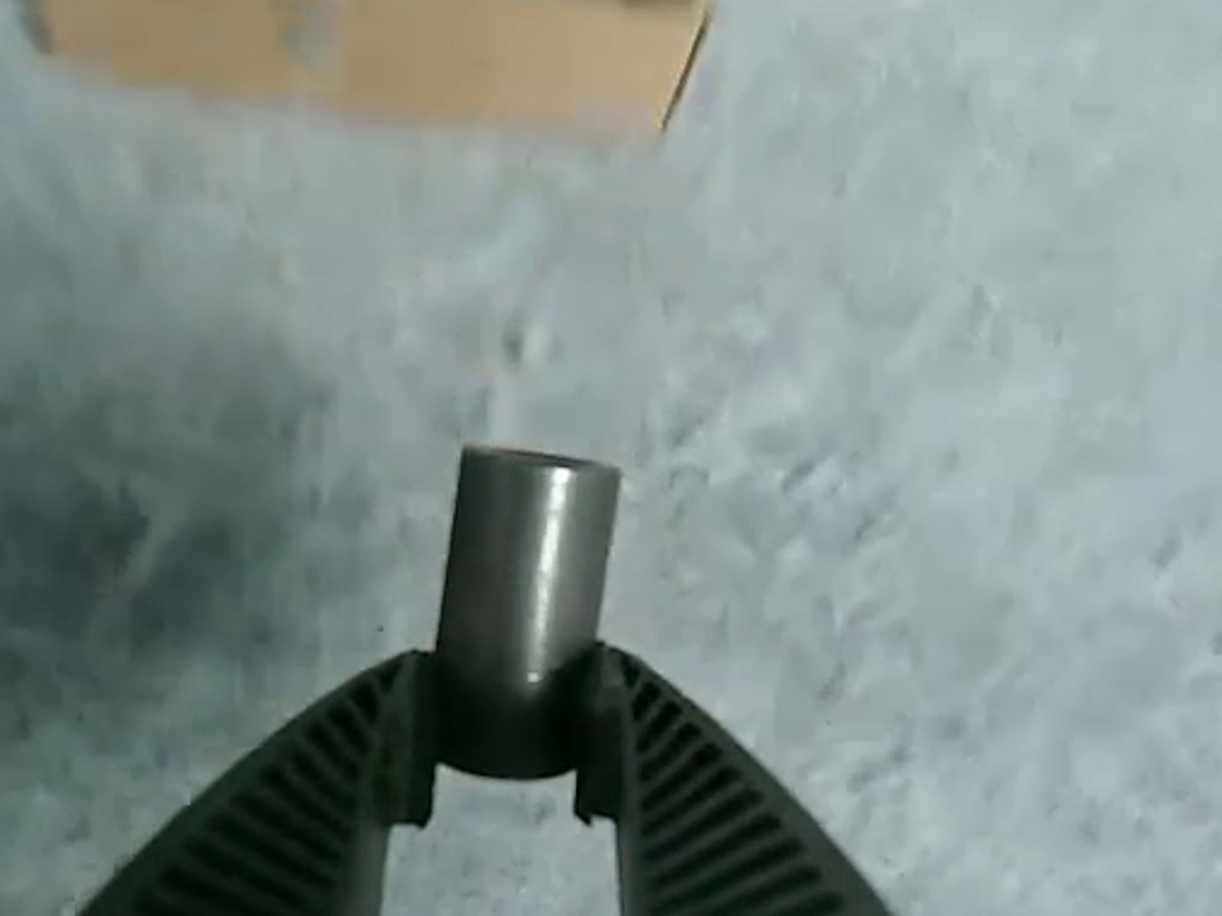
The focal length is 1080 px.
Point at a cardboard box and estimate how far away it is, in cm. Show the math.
Location: (353, 6)
Edges: (39, 15), (705, 15)
Apparent span = 705 - 39 = 666 px
Actual span ~ 14.9 cm
Distance = focal length * actual span / apparent span = 1080 * 14.9 / 666 = 24.2 cm
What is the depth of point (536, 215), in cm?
26.9
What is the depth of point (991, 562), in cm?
25.5
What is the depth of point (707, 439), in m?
0.253
